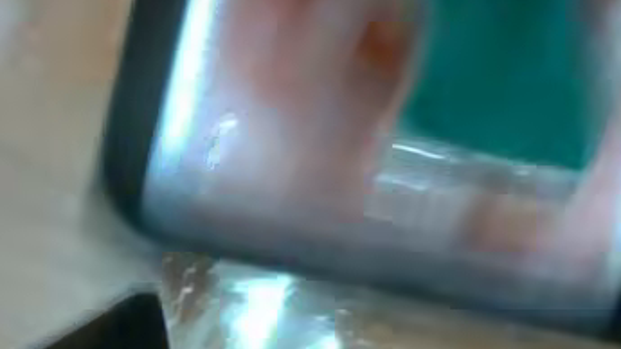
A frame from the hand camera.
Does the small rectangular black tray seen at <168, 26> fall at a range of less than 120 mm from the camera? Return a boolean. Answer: False
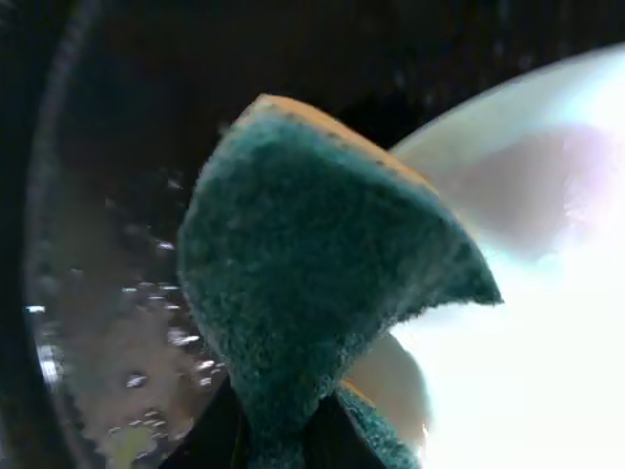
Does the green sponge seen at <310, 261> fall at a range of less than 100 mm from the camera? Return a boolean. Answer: True
